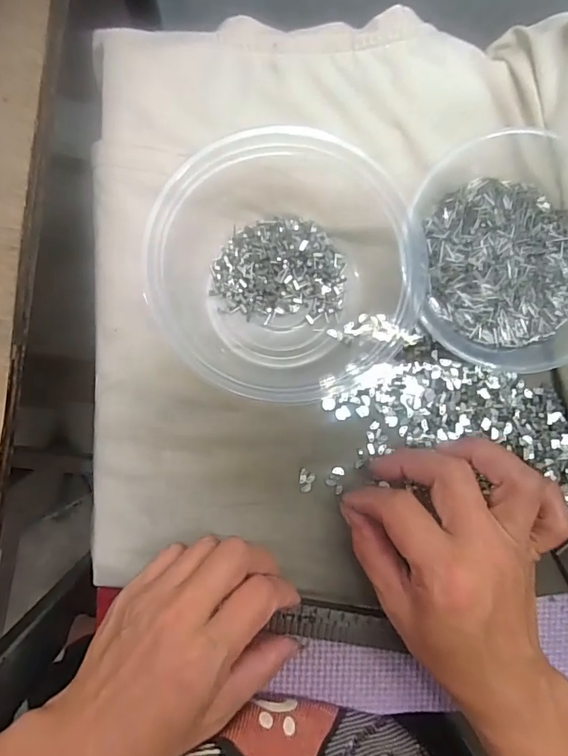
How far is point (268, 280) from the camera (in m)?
0.244
